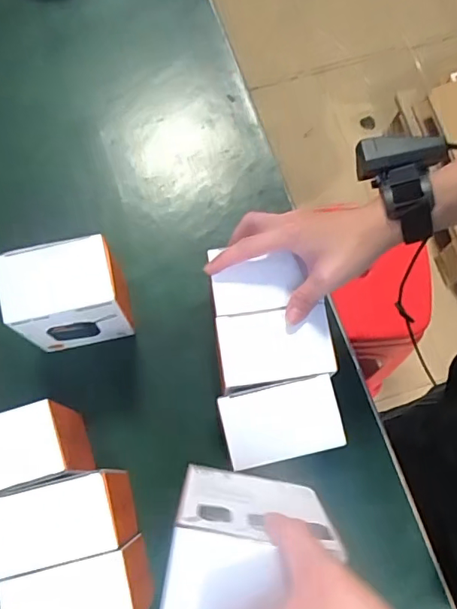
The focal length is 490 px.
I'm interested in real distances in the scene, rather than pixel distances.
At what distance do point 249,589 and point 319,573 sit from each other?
48 mm

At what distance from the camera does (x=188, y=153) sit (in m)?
0.608

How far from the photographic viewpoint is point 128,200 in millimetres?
598

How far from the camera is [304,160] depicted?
1548mm

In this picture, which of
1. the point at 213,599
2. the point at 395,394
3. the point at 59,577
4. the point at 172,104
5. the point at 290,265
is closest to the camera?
the point at 213,599

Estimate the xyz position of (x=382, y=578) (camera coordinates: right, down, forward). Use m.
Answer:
(0.166, 0.294, 0.496)

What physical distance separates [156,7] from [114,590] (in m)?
0.664

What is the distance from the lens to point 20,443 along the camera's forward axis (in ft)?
1.299

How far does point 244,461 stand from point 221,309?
0.444 ft

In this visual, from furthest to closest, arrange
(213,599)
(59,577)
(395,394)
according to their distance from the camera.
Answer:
1. (395,394)
2. (59,577)
3. (213,599)

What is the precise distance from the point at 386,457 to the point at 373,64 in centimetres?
145.6

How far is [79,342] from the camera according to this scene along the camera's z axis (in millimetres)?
522

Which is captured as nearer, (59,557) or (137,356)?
(59,557)

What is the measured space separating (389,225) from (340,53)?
1.383m

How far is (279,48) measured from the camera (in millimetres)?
1521

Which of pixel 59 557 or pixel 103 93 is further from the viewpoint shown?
pixel 103 93

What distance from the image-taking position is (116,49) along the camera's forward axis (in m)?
0.650

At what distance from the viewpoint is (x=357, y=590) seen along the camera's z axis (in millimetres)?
228

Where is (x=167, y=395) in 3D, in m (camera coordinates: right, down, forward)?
(-0.073, 0.109, 0.580)

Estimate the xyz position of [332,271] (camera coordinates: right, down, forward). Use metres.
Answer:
(0.085, -0.026, 0.409)

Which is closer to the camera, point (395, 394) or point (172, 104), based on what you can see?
point (172, 104)

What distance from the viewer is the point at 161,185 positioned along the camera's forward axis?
0.599m

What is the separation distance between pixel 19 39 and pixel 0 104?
89mm
